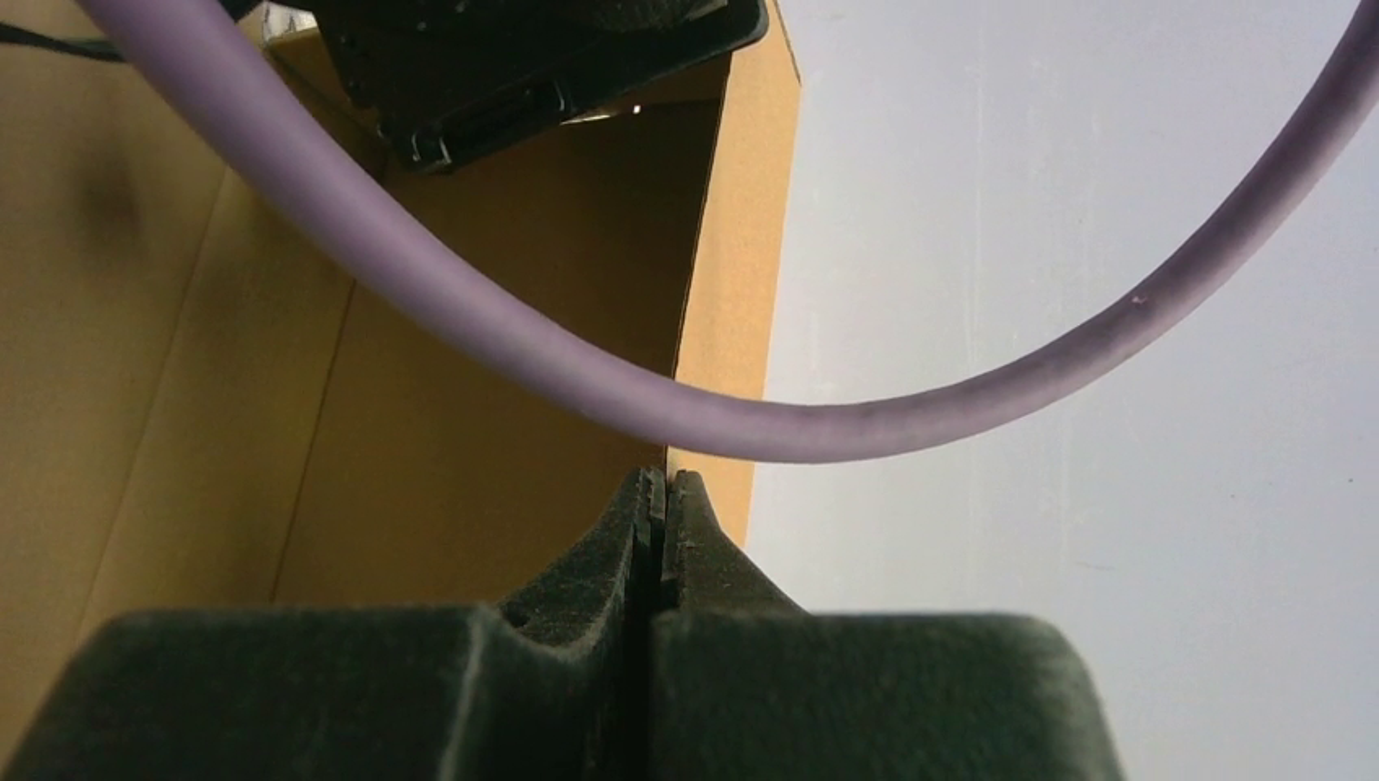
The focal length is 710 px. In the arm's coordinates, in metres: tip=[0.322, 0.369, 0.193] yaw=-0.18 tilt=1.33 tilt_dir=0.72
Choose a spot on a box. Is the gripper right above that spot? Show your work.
Box: at (265, 454)
Spot straight below the gripper: (141, 458)
Offset right in the image ≈ 0.039 m
Offset up in the image ≈ -0.002 m
Image right, in the arm's axes = (cos(yaw), sin(yaw)) = (cos(-0.18), sin(-0.18)) = (0.984, -0.179)
Image up, in the arm's axes = (-sin(yaw), cos(yaw)) = (0.179, 0.984)
Move = offset right * image right + offset up * image up = 0.039 * (0.984, -0.179) + (-0.002) * (0.179, 0.984) = (0.038, -0.009) m
New position = tip + move = (0.322, 0.369) + (0.038, -0.009) = (0.360, 0.360) m
Length of the move = sqrt(0.038^2 + (-0.009)^2) = 0.039 m
Lined up (within 0.02 m)? 0.039 >= 0.02, so no
